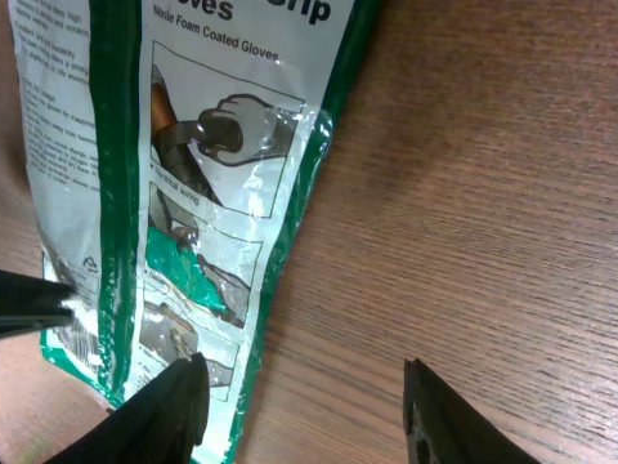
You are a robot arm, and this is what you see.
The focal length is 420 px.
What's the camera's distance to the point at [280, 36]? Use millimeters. 107
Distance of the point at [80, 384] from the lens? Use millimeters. 273
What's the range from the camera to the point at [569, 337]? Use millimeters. 118
